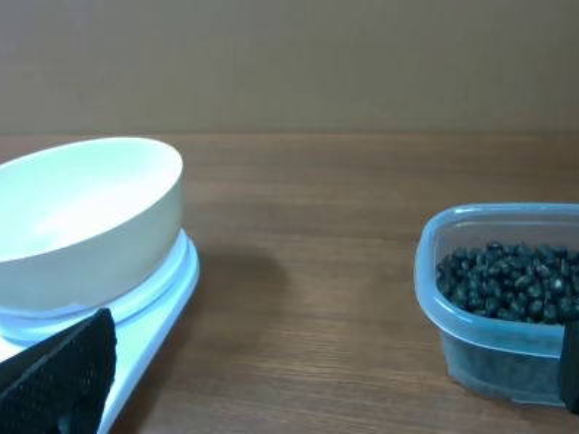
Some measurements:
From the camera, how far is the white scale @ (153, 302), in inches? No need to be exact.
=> 13 inches
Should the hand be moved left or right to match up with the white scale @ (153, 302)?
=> Left
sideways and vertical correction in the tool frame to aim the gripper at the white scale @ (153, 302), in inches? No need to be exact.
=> Left by 5 inches; down by 6 inches
